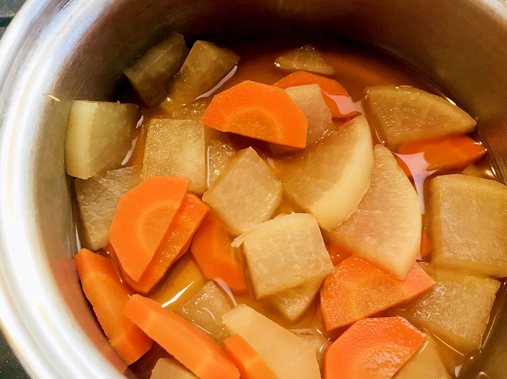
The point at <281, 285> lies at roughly 17.4 cm from the camera.
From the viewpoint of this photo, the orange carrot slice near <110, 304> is 17.0 cm away.
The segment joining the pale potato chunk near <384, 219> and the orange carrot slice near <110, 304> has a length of 10.1 cm.
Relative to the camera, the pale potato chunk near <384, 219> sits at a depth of 18.3 cm.
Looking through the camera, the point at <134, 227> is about 17.7 cm away.
